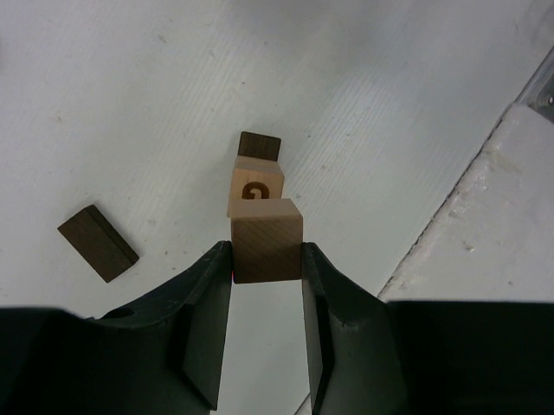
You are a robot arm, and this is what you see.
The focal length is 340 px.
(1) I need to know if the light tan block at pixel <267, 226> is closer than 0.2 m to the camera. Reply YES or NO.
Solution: YES
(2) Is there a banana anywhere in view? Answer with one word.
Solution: No
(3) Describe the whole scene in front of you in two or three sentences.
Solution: My two dark gripper fingers are at the bottom of the view, with a tan block between them. Just beyond it are another tan block with a dark curved marking and a dark block, and a separate dark brown block lies off to the left. Everything is over a pale, slightly scuffed surface.
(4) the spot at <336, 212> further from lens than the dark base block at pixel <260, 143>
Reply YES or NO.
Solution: YES
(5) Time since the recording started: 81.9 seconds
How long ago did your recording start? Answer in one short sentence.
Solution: The recording started 81.9 seconds ago.
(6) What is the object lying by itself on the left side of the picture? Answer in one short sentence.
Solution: It is a dark brown rectangular block.
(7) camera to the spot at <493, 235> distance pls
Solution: In camera coordinates, the spot at <493, 235> has a depth of 0.302 m.
